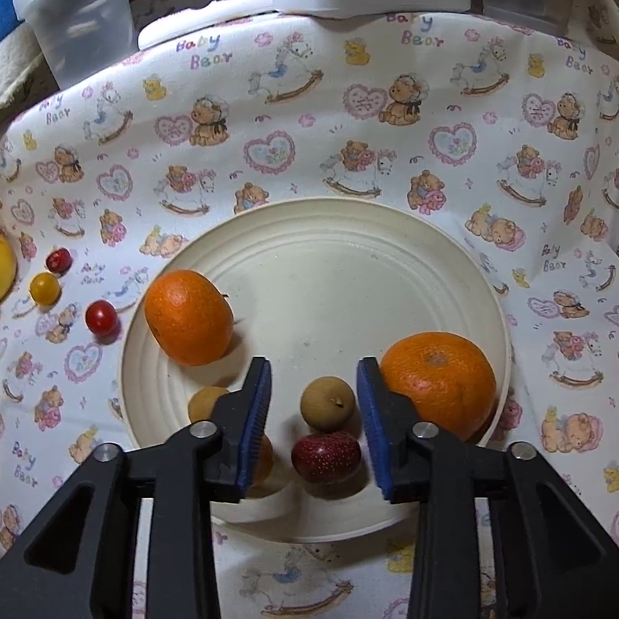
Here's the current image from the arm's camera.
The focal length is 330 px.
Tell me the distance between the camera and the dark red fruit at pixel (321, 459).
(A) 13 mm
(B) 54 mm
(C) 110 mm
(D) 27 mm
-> C
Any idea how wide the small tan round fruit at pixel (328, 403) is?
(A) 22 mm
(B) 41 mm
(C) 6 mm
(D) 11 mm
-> A
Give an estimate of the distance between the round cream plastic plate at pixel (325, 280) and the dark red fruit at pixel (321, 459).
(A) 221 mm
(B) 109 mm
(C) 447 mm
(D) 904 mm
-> B
